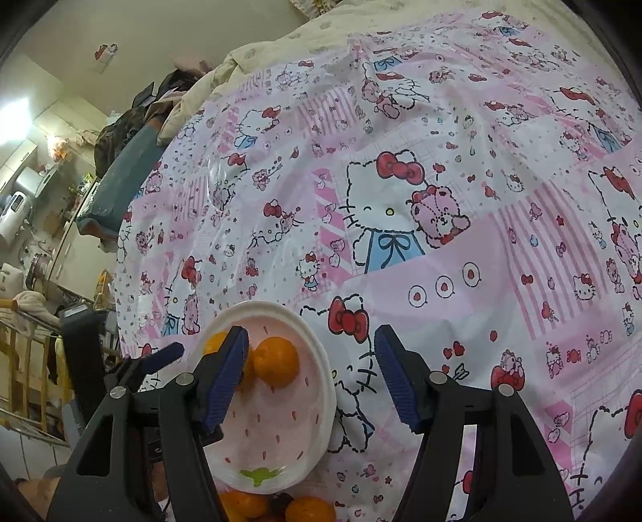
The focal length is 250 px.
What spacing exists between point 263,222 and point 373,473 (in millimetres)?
288

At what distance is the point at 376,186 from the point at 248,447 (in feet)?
0.978

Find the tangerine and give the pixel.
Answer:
[277,361]

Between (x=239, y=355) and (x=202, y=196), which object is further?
(x=202, y=196)

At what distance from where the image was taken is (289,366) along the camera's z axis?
202mm

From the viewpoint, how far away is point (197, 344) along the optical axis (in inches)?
10.69

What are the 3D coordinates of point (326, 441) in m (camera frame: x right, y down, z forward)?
(0.011, 0.126, 0.148)

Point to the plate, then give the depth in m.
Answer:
(321, 402), 0.181 m

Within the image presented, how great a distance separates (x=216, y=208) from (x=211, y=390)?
38.0 centimetres

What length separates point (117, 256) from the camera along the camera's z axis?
421mm

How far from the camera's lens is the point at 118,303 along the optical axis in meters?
0.413

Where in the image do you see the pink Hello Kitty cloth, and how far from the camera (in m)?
[441, 201], 0.185 m

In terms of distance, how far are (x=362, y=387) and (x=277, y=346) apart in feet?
0.269

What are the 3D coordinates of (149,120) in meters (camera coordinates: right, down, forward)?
(-0.565, -0.513, 0.612)

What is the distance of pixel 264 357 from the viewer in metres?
0.205

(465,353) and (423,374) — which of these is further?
(465,353)

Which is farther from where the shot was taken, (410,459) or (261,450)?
(261,450)

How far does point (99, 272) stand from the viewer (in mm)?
1803

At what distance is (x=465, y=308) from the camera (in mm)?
148

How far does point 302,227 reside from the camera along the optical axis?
0.270 m

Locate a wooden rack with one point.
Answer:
(24, 361)
